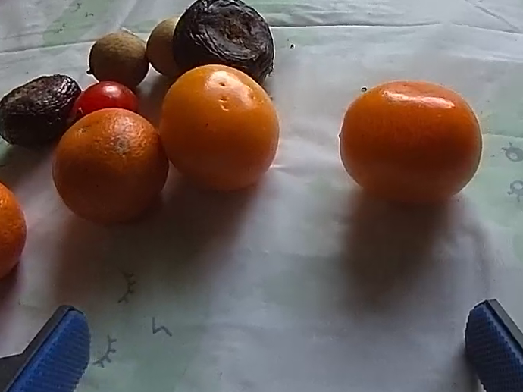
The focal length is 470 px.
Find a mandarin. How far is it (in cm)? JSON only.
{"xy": [408, 137], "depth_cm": 12.1}
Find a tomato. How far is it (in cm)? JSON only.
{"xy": [105, 92], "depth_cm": 16.8}
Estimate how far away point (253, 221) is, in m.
0.15
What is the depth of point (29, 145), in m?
0.18
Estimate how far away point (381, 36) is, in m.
0.19
